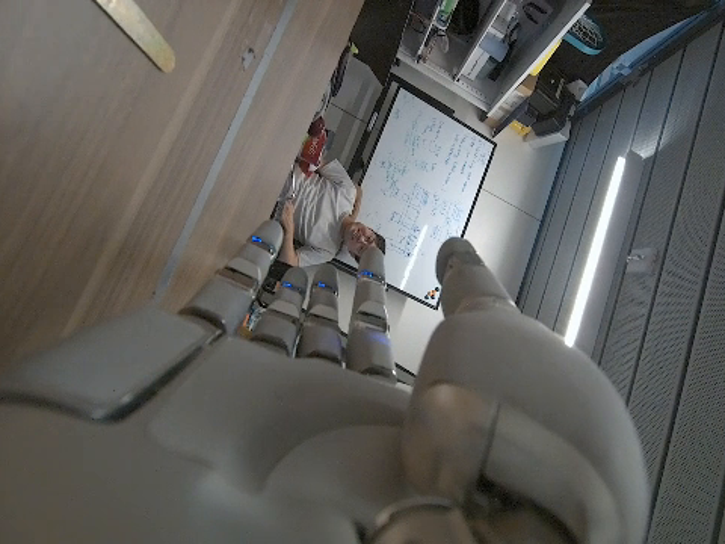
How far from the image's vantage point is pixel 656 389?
131.1cm

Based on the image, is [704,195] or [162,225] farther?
[704,195]

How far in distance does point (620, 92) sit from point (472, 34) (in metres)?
1.161

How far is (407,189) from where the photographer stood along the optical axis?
7.413 ft

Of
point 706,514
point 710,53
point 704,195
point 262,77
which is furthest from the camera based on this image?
point 710,53

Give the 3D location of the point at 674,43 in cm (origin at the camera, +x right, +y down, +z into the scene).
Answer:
(188.7, -127.8, 189.3)

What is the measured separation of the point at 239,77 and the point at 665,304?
188.3 cm

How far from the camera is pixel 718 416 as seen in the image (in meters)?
1.078

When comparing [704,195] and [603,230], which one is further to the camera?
[603,230]

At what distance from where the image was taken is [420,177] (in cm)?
228.6

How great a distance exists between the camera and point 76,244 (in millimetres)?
182

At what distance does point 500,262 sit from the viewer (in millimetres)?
2493

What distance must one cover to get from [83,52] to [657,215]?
221.4 cm

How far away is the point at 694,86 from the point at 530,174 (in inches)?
40.50

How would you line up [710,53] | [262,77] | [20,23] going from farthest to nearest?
[710,53]
[262,77]
[20,23]

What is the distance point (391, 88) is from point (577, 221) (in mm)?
1538

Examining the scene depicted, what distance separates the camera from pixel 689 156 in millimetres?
1569

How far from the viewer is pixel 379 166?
2250mm

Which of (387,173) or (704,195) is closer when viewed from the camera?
(704,195)

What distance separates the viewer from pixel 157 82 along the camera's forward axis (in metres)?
0.192

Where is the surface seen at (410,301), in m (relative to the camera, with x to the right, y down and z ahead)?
(0.347, 0.194, 2.355)

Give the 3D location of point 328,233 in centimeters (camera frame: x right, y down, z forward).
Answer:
(-17.2, -18.8, 180.0)

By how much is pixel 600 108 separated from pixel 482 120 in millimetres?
902
